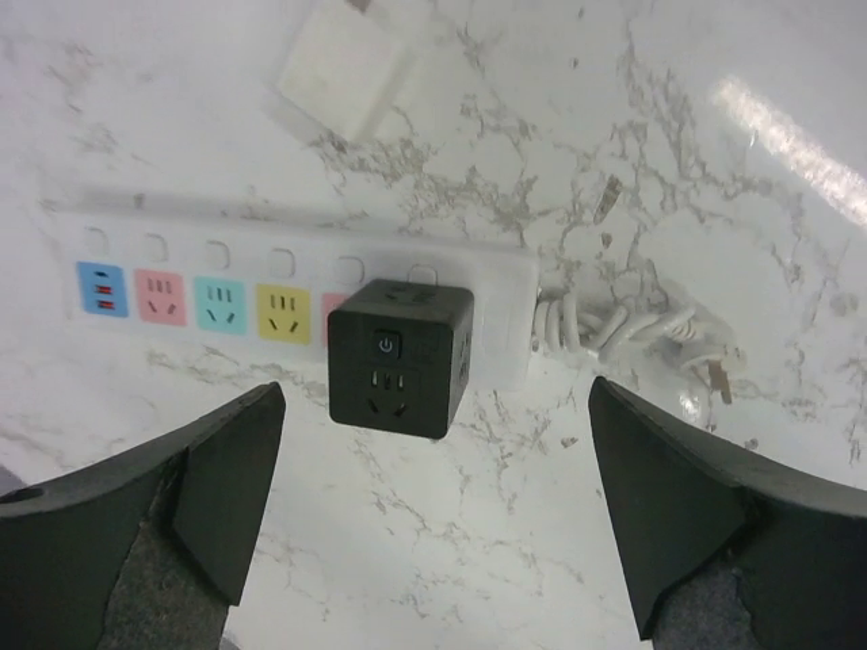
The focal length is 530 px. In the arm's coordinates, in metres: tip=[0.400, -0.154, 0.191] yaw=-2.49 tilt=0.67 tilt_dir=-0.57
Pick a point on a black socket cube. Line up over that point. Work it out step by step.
Black socket cube: pixel (401, 335)
Where the gripper would land: (508, 294)
Gap right in the image ≈ -0.038 m
Gap up in the image ≈ -0.007 m
Image right, in the arm's axes = (cos(yaw), sin(yaw)) = (cos(-2.49), sin(-2.49)) = (-0.795, -0.606)
Image up, in the arm's axes = (-sin(yaw), cos(yaw)) = (0.606, -0.795)
Move = gap right × image right + gap up × image up = -0.038 × (-0.795, -0.606) + (-0.007) × (0.606, -0.795) = (0.026, 0.029) m
Target = tip + move = (0.400, -0.154) + (0.026, 0.029) = (0.426, -0.125) m
Length of the move = √(0.026² + 0.029²) = 0.039 m
Lined up before moving (within 0.02 m)? 0.039 ≥ 0.02, so no
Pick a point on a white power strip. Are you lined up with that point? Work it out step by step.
White power strip: pixel (251, 285)
Where the gripper would land: (508, 294)
Gap right in the image ≈ -0.151 m
Gap up in the image ≈ 0.000 m
Image right, in the arm's axes = (cos(yaw), sin(yaw)) = (cos(-2.49), sin(-2.49)) = (-0.795, -0.606)
Image up, in the arm's axes = (-sin(yaw), cos(yaw)) = (0.606, -0.795)
Move = gap right × image right + gap up × image up = -0.151 × (-0.795, -0.606) + 0.000 × (0.606, -0.795) = (0.120, 0.092) m
Target = tip + move = (0.400, -0.154) + (0.120, 0.092) = (0.520, -0.062) m
Length of the move = √(0.120² + 0.092²) = 0.151 m
Lined up (within 0.02 m)? 0.151 ≥ 0.02, so no
